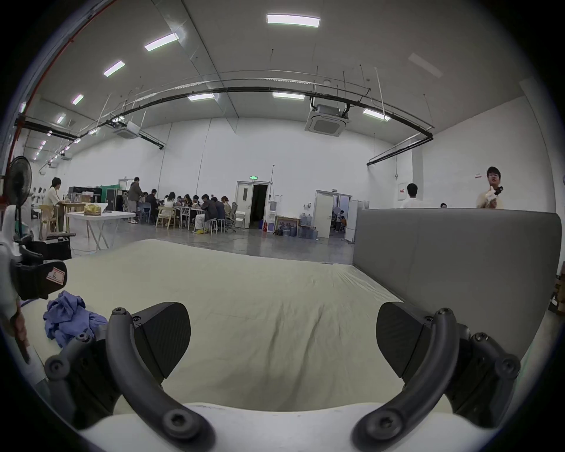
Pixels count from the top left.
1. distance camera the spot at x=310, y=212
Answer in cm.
743.8 cm
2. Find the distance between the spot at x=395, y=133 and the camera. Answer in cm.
605.1 cm
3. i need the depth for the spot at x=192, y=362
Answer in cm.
28.7 cm
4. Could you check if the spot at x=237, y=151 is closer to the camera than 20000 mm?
yes
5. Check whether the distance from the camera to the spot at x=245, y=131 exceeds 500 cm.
yes
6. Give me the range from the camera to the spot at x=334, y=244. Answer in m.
6.171 m
